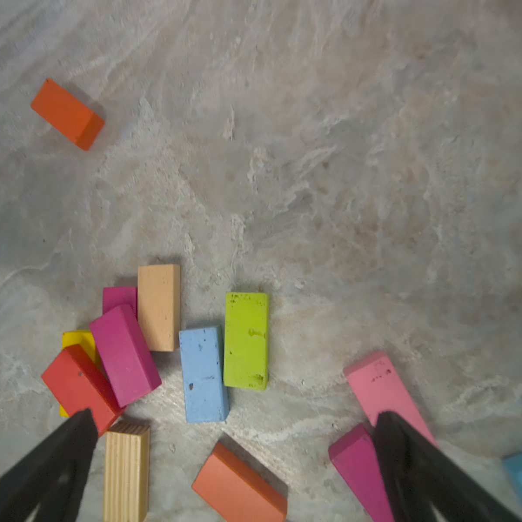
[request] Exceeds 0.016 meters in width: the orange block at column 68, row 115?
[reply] Yes.
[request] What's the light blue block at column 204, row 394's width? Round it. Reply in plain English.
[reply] I'd put it at 0.03 meters.
